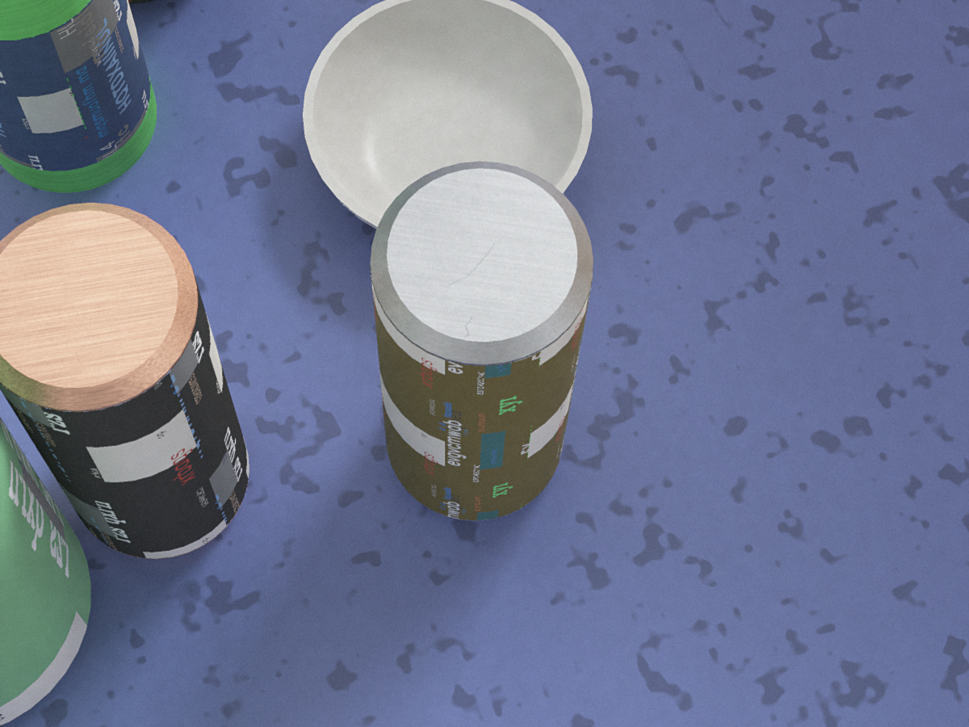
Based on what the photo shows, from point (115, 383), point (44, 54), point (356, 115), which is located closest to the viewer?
point (115, 383)

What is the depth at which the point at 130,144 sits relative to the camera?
59.1 cm

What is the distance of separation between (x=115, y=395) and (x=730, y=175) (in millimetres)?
246

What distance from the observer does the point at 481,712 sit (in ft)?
1.771

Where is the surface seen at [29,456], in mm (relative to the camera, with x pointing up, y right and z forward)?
(-28, -136, 565)

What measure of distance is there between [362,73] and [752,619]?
0.210 meters

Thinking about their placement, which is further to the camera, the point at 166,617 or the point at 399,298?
the point at 166,617

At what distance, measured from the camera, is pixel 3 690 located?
50.4 centimetres

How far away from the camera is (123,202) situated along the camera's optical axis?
1.958ft

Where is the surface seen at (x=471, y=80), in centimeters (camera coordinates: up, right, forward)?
(9.1, -0.4, 61.0)

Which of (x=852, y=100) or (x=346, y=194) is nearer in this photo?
(x=346, y=194)

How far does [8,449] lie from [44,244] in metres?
0.049

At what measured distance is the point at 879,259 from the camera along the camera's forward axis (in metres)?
0.594

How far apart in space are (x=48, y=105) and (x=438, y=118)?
0.126 metres

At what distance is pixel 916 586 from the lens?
556 millimetres

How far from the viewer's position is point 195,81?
24.14 inches

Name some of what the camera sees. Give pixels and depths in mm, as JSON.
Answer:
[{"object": "can", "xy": [120, 378], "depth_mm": 432}]

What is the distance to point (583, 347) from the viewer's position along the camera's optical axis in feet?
1.908
